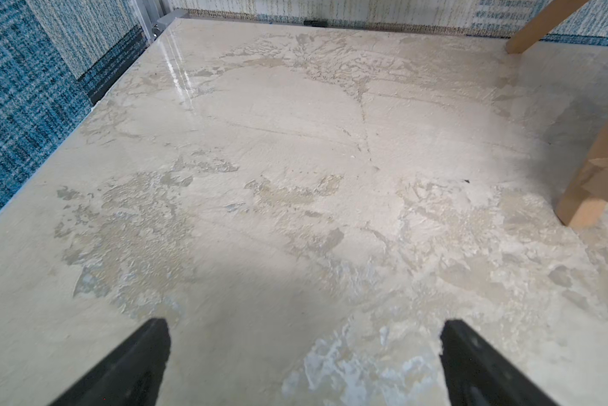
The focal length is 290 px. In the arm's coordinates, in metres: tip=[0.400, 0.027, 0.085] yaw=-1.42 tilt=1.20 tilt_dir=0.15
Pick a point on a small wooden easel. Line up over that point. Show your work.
Small wooden easel: at (590, 191)
Spot straight below the gripper: (307, 372)
Error right in the picture ≈ 0.170 m
Error up in the picture ≈ 0.078 m
Picture right, in the arm's axes = (cos(yaw), sin(yaw)) = (cos(-1.42), sin(-1.42)) = (0.150, -0.989)
Picture up, in the arm's axes = (-sin(yaw), cos(yaw)) = (0.989, 0.150)
Move = error right × picture right + error up × picture up = 0.170 × (0.150, -0.989) + 0.078 × (0.989, 0.150) = (0.103, -0.156) m
Target = tip + move = (0.400, 0.027) + (0.103, -0.156) = (0.503, -0.129) m
Distance to move = √(0.103² + (-0.156)²) = 0.187 m
Lined up before the move (within 0.02 m)? 0.187 ≥ 0.02, so no
